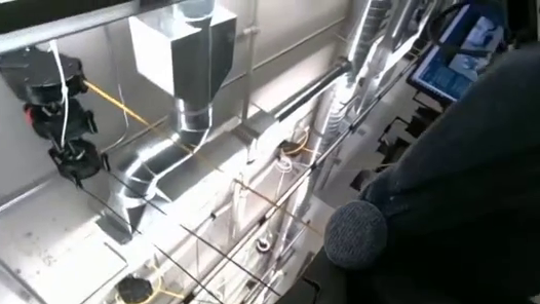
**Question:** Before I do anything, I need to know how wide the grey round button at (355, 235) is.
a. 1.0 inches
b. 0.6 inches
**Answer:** b.

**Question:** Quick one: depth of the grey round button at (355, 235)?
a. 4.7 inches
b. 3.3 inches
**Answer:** b.

